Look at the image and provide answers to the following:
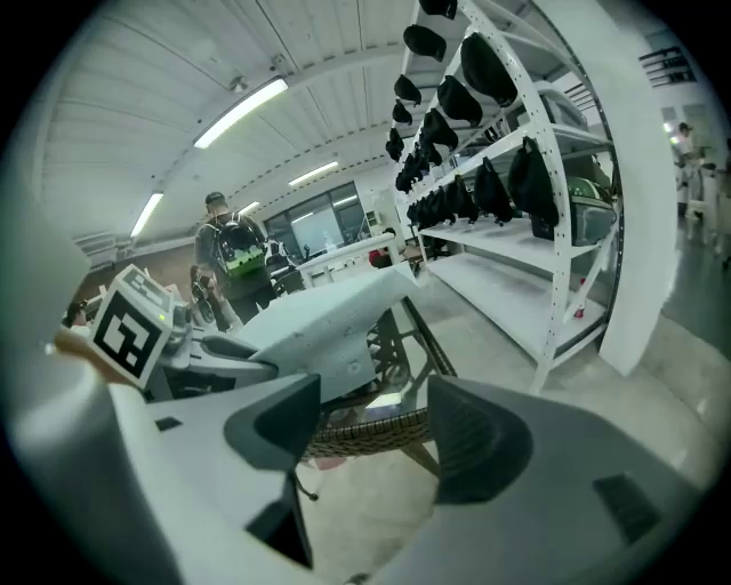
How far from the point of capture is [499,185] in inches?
19.44

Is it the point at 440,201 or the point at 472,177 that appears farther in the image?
the point at 440,201

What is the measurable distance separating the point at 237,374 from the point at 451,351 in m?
1.151

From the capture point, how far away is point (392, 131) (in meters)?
1.389

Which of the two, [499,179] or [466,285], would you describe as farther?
[466,285]

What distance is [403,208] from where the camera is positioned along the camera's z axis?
183.00 inches

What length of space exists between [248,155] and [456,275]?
3.741m

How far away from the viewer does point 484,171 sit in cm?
51.1

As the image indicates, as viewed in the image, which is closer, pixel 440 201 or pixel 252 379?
pixel 252 379

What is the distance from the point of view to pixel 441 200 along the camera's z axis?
3.298ft

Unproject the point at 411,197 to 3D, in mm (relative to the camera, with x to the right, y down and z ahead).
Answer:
(467, -1113, 1871)

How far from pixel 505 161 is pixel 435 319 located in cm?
118.8

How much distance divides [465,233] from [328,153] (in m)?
3.500

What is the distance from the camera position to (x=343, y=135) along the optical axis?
8.997ft

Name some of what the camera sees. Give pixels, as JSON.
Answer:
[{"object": "cloth", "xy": [332, 320]}]

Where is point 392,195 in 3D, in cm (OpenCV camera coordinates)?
(57.3, -271.6, 454.8)

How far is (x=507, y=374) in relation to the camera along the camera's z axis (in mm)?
713

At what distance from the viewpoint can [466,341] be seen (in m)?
1.052
